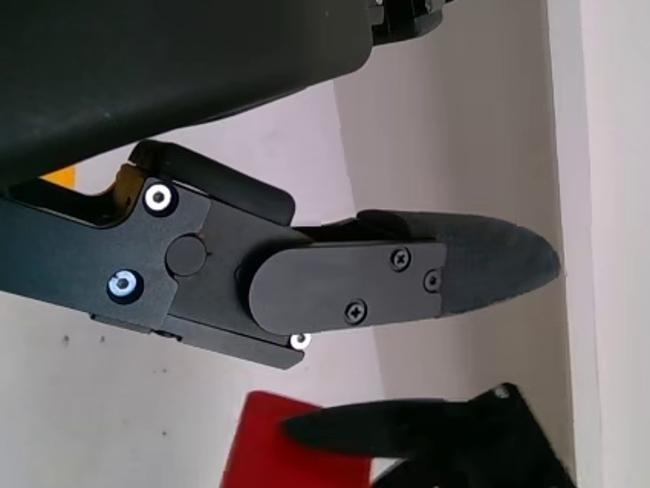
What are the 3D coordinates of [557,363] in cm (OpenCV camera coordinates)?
(27.6, 14.1, 72.5)

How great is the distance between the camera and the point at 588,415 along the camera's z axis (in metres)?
0.770

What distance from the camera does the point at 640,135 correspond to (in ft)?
2.048

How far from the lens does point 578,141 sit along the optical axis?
627mm

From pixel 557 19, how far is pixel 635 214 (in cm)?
23.6

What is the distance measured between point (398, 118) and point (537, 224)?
19.6cm

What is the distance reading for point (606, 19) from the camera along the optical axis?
582 millimetres

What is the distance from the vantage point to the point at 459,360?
2.452 feet

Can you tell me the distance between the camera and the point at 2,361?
233mm

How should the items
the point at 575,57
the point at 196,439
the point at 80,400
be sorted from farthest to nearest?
1. the point at 575,57
2. the point at 196,439
3. the point at 80,400

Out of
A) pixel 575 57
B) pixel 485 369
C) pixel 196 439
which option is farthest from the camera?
pixel 485 369

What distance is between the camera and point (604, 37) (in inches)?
23.20

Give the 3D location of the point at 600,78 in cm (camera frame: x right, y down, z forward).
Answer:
(28.4, -17.1, 60.7)

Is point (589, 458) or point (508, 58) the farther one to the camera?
point (589, 458)

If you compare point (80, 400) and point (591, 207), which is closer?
point (80, 400)

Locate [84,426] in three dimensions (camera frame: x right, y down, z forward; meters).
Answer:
(-0.108, 0.081, 0.274)

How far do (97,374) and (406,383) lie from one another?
1.793 ft

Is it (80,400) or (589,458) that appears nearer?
(80,400)

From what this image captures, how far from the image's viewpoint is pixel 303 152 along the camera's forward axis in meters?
0.563

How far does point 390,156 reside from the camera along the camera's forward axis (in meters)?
0.665

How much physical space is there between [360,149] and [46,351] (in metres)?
0.467

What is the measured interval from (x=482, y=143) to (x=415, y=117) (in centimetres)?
7.8

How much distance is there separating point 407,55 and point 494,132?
12.4 cm
